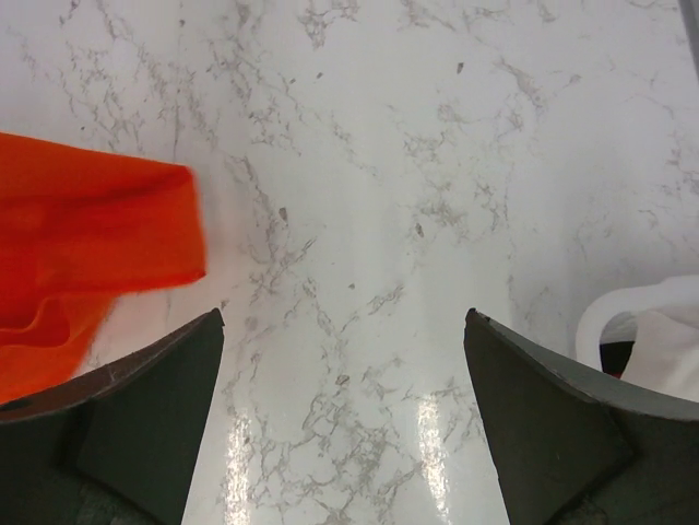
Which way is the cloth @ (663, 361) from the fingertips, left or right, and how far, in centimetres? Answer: 18.6 cm to the right
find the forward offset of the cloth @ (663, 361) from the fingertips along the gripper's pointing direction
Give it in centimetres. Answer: 3.4 cm
